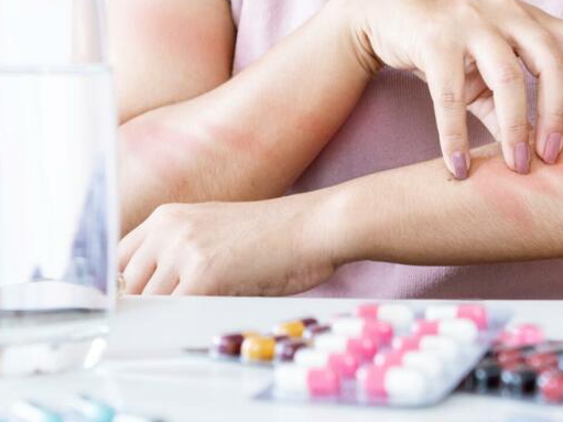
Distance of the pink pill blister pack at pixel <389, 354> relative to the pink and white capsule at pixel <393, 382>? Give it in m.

Approximately 0.030 m

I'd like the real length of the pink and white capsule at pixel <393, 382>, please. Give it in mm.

Approximately 23 mm

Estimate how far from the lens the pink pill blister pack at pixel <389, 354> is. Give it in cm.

Approximately 60.9 cm

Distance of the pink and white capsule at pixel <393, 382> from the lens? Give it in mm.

Approximately 580 mm

